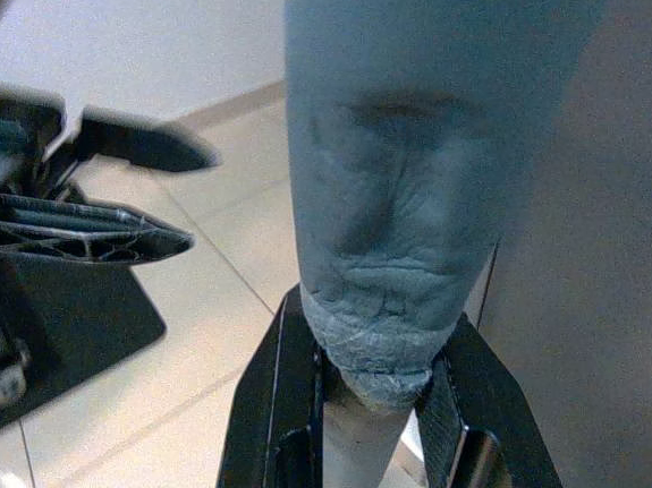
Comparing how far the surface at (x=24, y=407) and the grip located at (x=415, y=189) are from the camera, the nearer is the grip located at (x=415, y=189).
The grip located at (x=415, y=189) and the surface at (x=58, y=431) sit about 99.9 centimeters from each other.
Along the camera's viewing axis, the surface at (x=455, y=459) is 7.1 centimeters out.
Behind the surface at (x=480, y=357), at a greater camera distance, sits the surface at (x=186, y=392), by 80.6 centimeters.
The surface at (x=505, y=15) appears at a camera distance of 5.7 centimeters.
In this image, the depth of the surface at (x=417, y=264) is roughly 6.1 centimeters.
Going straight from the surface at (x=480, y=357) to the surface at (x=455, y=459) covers 1.6 centimeters.
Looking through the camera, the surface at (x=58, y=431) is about 84.8 centimeters away.
